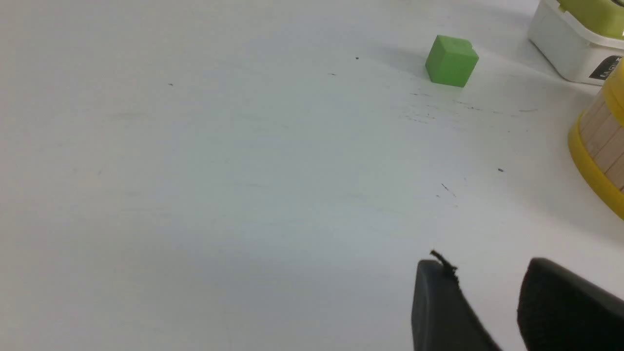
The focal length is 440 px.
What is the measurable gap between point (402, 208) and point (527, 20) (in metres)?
0.484

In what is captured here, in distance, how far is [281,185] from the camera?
29.0 cm

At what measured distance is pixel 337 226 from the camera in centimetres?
27.4

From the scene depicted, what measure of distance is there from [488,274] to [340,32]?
31.1cm

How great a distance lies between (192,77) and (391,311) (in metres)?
0.244

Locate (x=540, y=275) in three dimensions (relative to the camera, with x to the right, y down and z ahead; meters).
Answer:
(0.056, 0.023, 0.109)

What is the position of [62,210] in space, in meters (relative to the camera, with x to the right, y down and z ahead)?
(-0.139, 0.016, 0.244)

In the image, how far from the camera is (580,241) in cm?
30.9

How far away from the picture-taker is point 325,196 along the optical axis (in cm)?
29.0

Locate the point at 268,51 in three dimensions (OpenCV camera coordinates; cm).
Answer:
(-4.3, -12.3, 41.7)

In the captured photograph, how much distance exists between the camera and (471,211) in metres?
0.308

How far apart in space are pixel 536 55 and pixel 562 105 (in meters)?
0.117

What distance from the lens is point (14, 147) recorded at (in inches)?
10.68

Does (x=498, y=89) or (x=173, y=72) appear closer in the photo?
(x=173, y=72)

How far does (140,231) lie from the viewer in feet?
0.800

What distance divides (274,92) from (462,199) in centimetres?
17.2

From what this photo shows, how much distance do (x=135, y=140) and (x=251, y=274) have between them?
13.0 centimetres

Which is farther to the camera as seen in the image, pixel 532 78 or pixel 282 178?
pixel 532 78

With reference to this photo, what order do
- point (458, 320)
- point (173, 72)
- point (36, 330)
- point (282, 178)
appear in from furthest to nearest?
point (173, 72), point (282, 178), point (36, 330), point (458, 320)

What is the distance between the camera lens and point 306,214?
27.6 centimetres

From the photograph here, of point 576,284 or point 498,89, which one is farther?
point 498,89

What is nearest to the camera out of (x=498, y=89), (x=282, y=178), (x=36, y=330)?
(x=36, y=330)

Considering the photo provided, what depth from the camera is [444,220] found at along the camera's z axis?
29.7 cm
